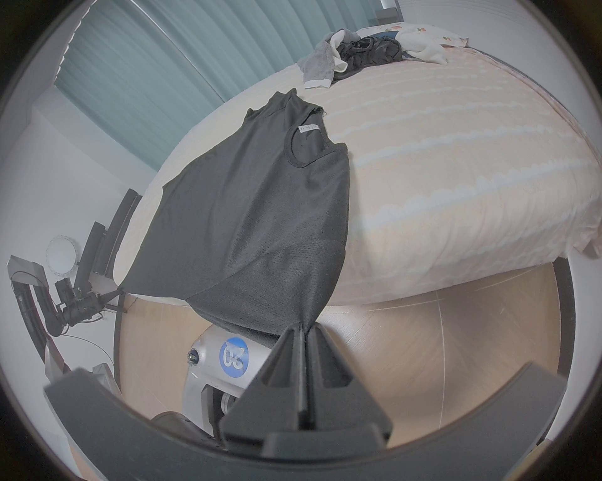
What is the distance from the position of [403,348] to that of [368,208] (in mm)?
477

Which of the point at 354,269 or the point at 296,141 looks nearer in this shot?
the point at 354,269

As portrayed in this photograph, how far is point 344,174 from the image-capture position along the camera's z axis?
0.16m

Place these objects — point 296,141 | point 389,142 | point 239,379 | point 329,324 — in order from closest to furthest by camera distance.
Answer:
point 389,142
point 296,141
point 239,379
point 329,324

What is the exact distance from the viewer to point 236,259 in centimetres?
19.2

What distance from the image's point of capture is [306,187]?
0.18 metres

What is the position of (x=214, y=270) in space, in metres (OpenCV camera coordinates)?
(-0.117, 0.041, 0.204)

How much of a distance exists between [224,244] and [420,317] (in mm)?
547

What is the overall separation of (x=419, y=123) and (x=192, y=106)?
2131 millimetres

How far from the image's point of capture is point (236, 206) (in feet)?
0.76

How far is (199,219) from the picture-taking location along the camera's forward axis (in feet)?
0.89

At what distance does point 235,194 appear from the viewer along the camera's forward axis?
245mm

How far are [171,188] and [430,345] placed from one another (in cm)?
93.8

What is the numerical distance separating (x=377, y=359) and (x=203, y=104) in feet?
7.68

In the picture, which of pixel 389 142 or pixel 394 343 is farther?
pixel 394 343

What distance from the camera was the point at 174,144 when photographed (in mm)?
1607

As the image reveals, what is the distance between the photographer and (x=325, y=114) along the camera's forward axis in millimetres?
256

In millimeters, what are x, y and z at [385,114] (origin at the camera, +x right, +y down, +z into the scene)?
(131, -194, 194)

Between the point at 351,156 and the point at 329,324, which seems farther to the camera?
the point at 329,324

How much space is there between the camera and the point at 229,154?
0.32 meters

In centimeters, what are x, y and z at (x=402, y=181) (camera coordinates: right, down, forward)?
(10.3, -6.0, 14.3)

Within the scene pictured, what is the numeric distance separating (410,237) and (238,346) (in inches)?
15.64

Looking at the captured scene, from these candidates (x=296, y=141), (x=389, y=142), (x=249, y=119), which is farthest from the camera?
(x=249, y=119)
